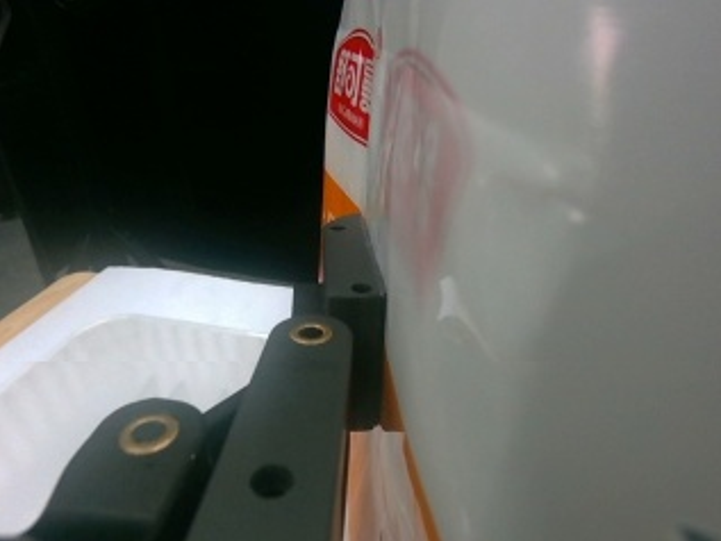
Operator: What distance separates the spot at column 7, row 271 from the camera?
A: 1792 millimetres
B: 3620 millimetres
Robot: A: 1792 millimetres
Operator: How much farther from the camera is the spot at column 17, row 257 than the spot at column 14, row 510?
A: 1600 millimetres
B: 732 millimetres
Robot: A: 1600 millimetres
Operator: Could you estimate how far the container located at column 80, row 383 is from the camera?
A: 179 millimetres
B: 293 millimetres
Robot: B: 293 millimetres
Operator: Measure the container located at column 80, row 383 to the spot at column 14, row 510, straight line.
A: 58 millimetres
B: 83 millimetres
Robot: B: 83 millimetres
